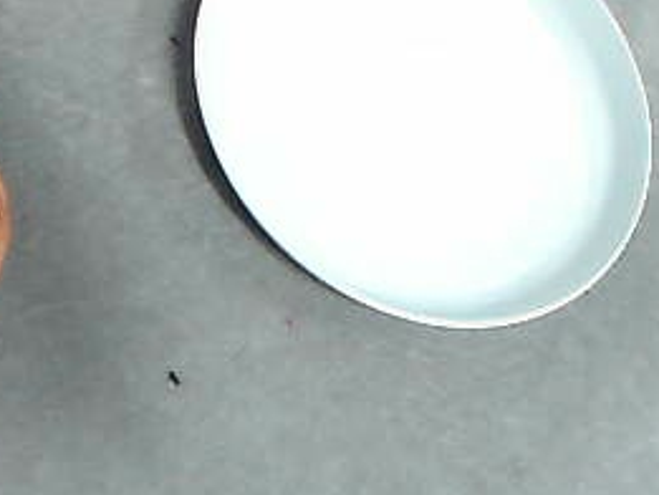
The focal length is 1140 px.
Question: What's the spatial distance between the spot at (175, 64) and the spot at (642, 359)?
(A) 20.9 centimeters
(B) 10.6 centimeters
(C) 41.3 centimeters
Answer: A

Question: What's the spatial distance between the spot at (427, 125) and the spot at (395, 99)?
(A) 1.6 centimeters
(B) 3.4 centimeters
Answer: A

Question: What's the spatial distance between the spot at (415, 460) and the spot at (576, 248)?
(A) 17.8 centimeters
(B) 10.4 centimeters
(C) 6.1 centimeters
Answer: B

